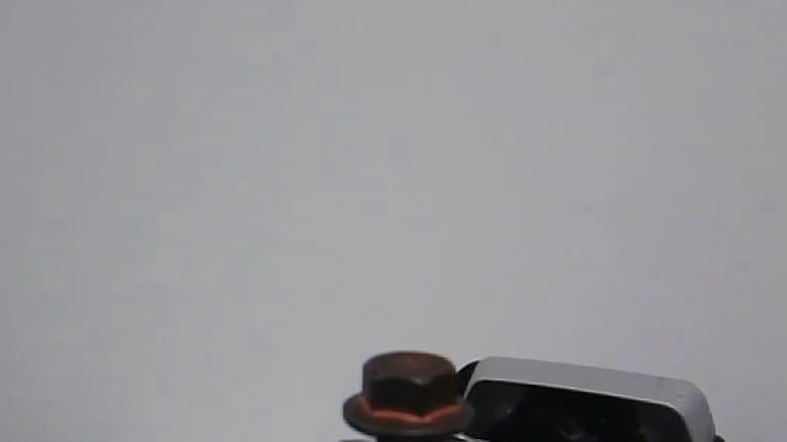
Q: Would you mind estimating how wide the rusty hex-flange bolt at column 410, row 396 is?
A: 1.6 centimetres
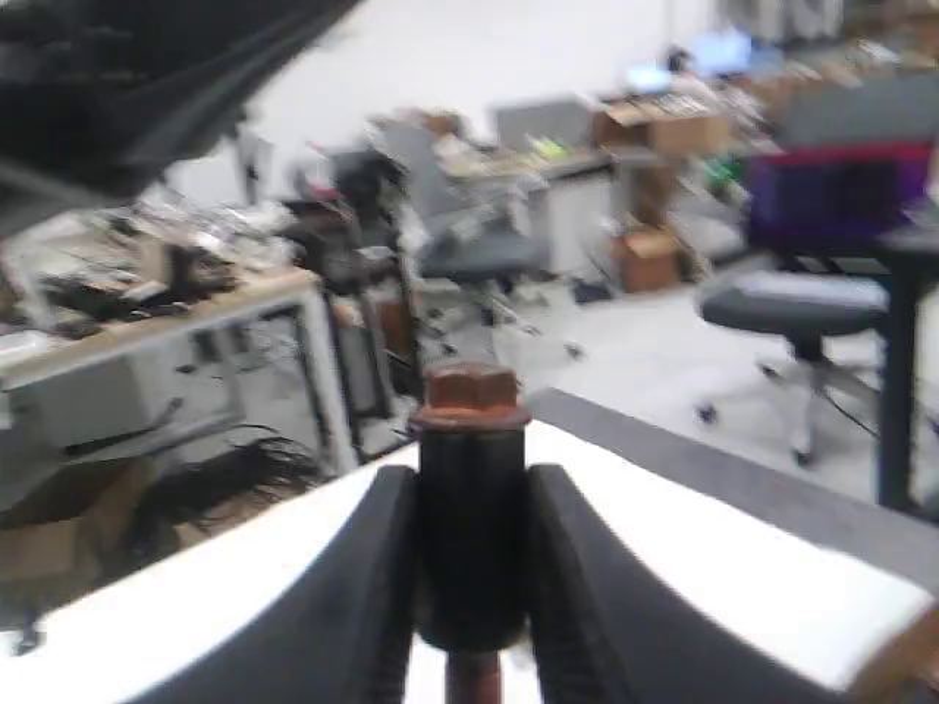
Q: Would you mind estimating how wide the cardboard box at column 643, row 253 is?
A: 27.2 centimetres
